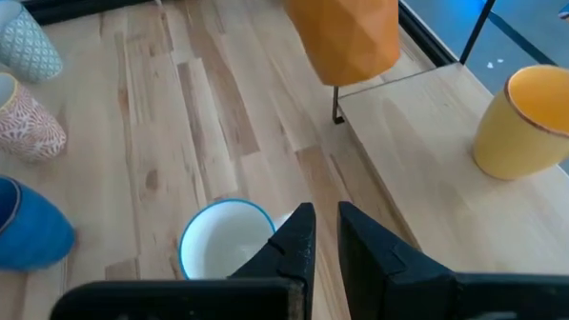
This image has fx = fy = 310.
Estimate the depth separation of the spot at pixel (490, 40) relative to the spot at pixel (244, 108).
The spot at pixel (490, 40) is farther by 1.24 meters.
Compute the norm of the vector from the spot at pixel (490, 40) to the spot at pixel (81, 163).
Estimated: 2.08 meters.
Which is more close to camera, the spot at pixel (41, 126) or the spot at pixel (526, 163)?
It looks like the spot at pixel (526, 163) is nearer.
